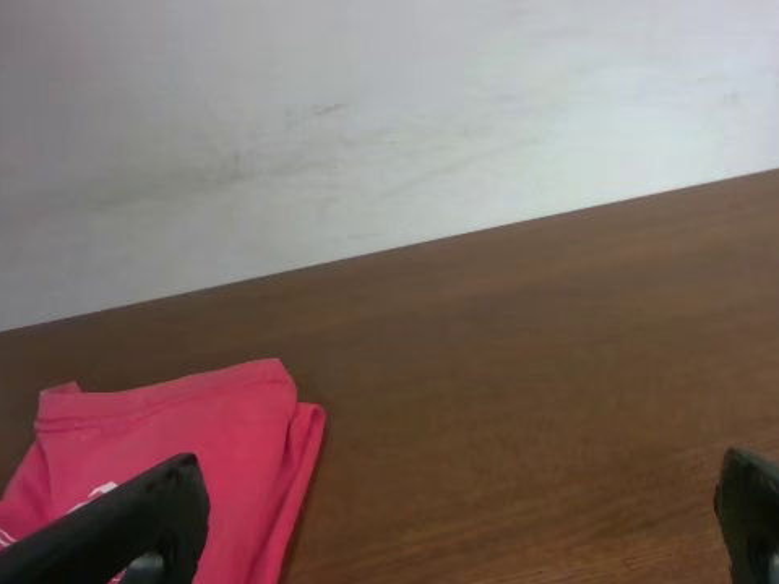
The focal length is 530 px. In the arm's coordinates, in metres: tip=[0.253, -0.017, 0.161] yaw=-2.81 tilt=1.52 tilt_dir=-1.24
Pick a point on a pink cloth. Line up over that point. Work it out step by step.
Pink cloth: pixel (224, 414)
Spot straight below the gripper: below the image
Gap right in the image ≈ -0.179 m
Gap up in the image ≈ 0.196 m
Image right, in the arm's axes = (cos(yaw), sin(yaw)) = (cos(-2.81), sin(-2.81)) = (-0.946, -0.326)
Image up, in the arm's axes = (-sin(yaw), cos(yaw)) = (0.326, -0.946)
Move = gap right × image right + gap up × image up = -0.179 × (-0.946, -0.326) + 0.196 × (0.326, -0.946) = (0.233, -0.127) m
New position = tip + move = (0.253, -0.017) + (0.233, -0.127) = (0.486, -0.144) m
Distance to move = √(0.233² + (-0.127)²) = 0.265 m
Lined up already (within 0.02 m)? 0.265 ≥ 0.02, so no
